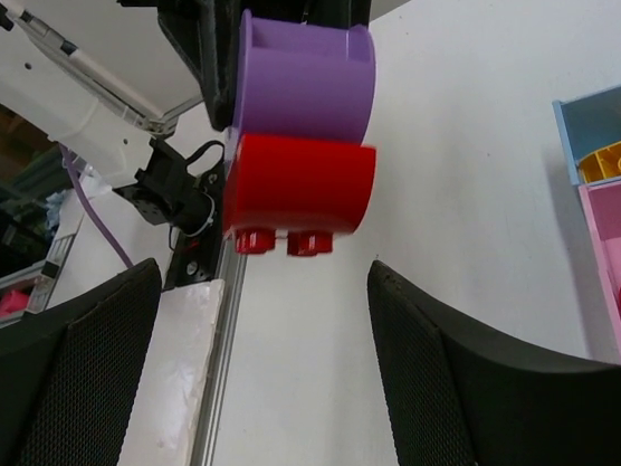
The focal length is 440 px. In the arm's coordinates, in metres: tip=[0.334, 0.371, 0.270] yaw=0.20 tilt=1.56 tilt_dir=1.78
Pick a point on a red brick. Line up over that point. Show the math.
Red brick: at (298, 188)
Going straight down, the gripper lands at: (479, 420)
Offset right in the picture ≈ 0.040 m, after correcting for the viewing angle (in raw pixels, the point is left of the landing spot)
Offset up in the picture ≈ -0.013 m, after correcting for the viewing angle (in raw pixels, the point is above the landing spot)
Picture right, in the arm's axes = (cos(yaw), sin(yaw)) = (cos(0.20), sin(0.20)) = (0.980, 0.199)
Picture up, in the arm's axes = (-sin(yaw), cos(yaw)) = (-0.199, 0.980)
Move = offset right · picture right + offset up · picture up = 0.040 · (0.980, 0.199) + (-0.013) · (-0.199, 0.980) = (0.042, -0.005) m
Goal = tip + move = (0.334, 0.371) + (0.042, -0.005) = (0.376, 0.366) m
Distance to move = √(0.042² + (-0.005)²) = 0.042 m
Lined up before moving (within 0.02 m)? 0.042 ≥ 0.02, so no
